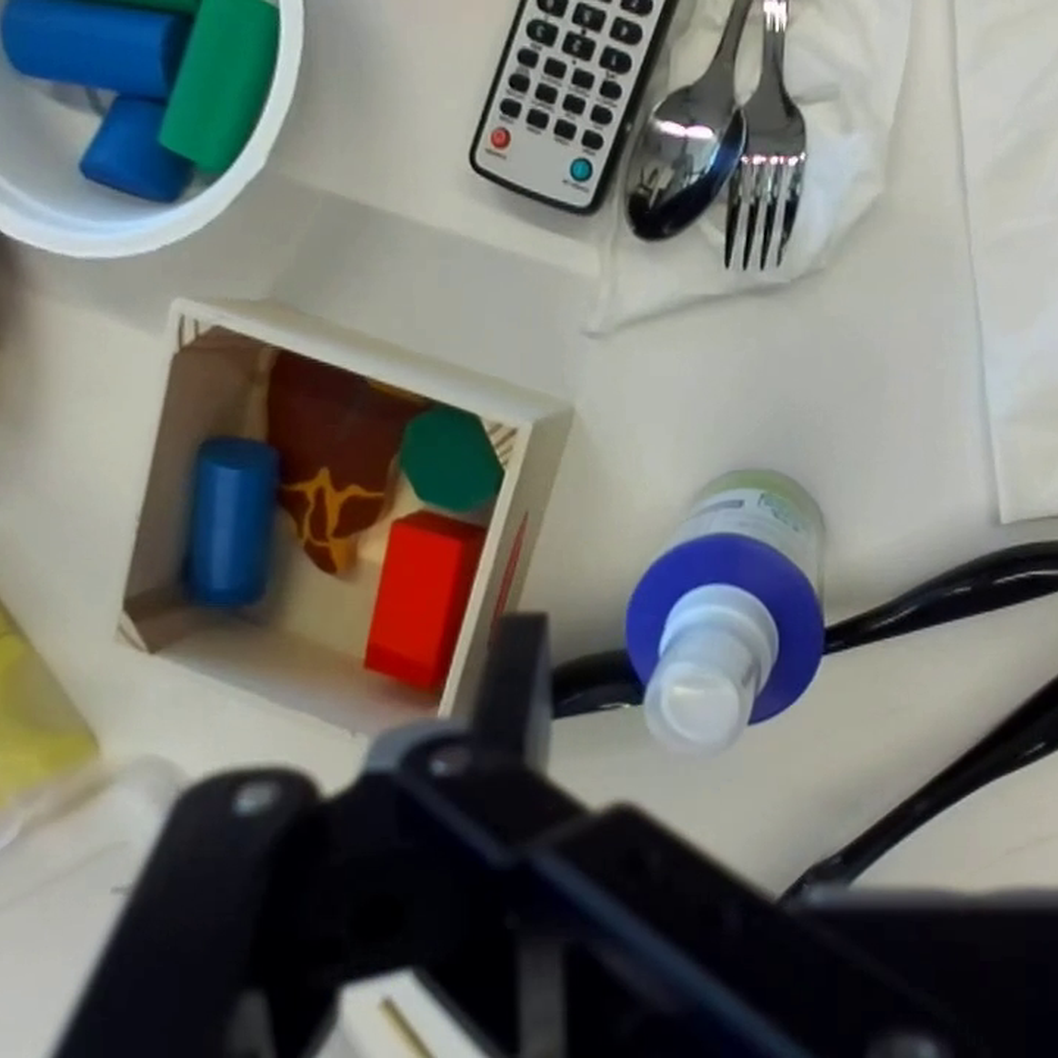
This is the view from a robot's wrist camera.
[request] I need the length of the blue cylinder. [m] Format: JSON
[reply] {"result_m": 0.068}
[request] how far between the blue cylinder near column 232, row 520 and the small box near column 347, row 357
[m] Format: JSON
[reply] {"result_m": 0.090}
